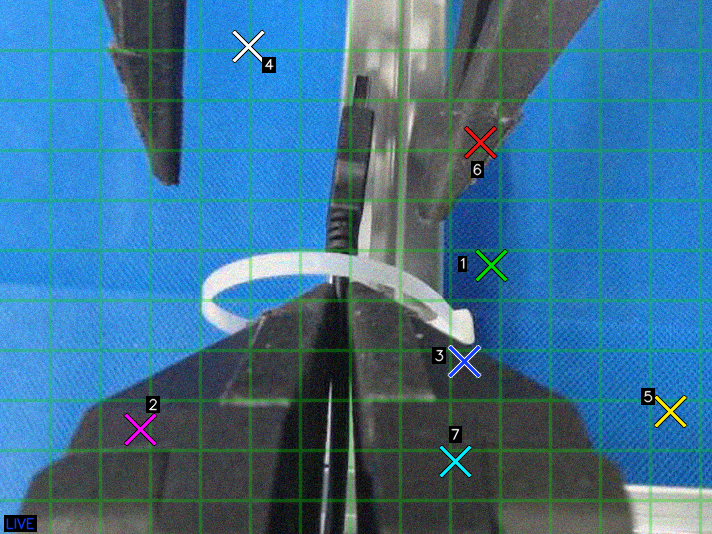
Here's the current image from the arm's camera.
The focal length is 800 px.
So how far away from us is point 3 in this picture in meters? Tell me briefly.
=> 0.095 metres or so.
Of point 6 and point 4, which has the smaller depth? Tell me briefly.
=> Point 6, I think.
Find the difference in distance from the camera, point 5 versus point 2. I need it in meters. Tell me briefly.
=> Roughly 0.143 metres farther from the camera.
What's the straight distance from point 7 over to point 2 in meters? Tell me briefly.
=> About 0.029 metres, straight-line.
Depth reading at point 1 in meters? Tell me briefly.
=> Looks like 0.236 metres.
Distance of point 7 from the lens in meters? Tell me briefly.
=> Its depth is about 0.071 metres.
